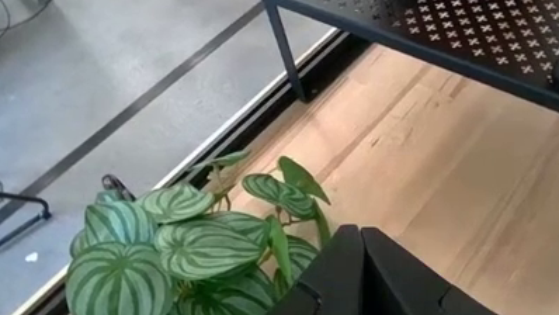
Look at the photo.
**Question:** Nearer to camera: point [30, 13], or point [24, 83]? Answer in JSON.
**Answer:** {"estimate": "point [24, 83]"}

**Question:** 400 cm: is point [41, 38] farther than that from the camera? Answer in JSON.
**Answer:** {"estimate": false}

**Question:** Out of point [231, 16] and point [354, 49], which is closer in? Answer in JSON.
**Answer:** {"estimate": "point [354, 49]"}

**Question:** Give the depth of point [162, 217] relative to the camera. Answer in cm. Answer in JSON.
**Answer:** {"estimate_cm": 27}

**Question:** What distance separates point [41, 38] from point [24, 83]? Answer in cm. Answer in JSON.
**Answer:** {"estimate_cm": 37}

